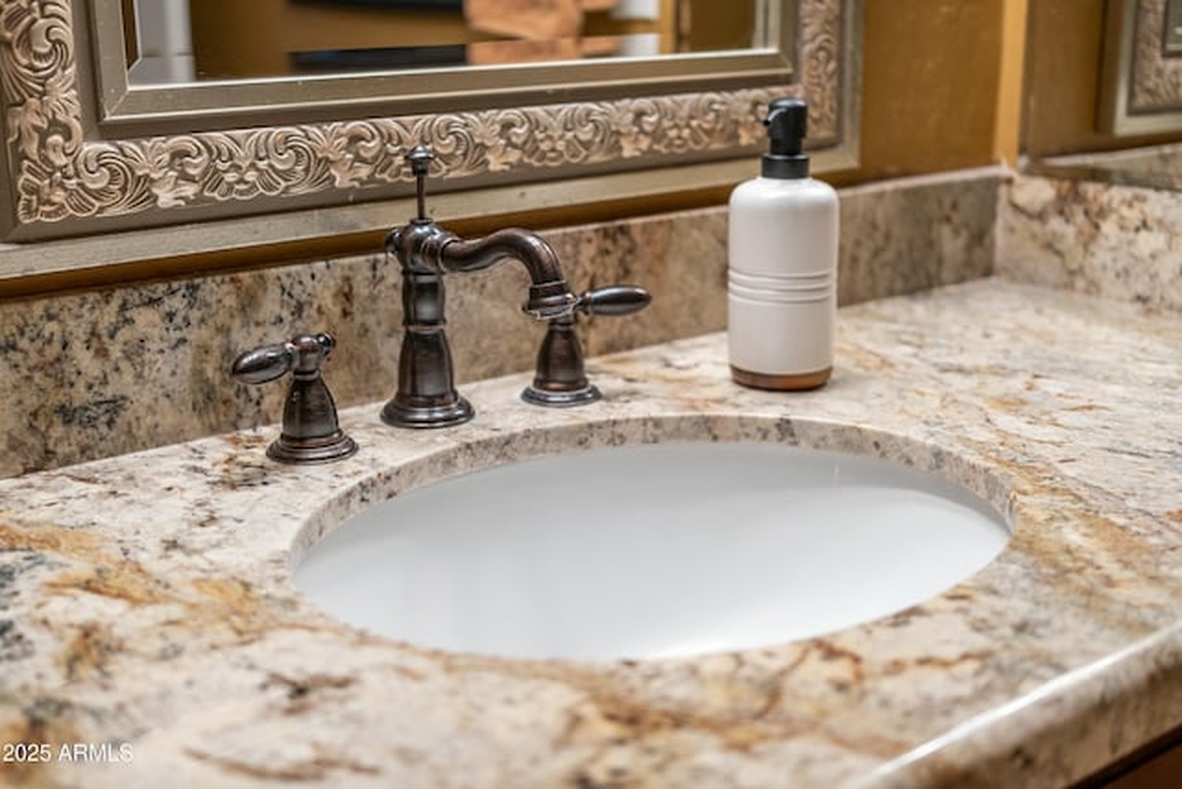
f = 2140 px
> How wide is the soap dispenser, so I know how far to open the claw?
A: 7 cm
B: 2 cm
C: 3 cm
A
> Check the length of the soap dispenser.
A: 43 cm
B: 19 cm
B
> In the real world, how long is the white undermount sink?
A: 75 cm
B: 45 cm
B
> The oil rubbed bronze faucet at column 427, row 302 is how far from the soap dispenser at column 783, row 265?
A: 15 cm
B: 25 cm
B
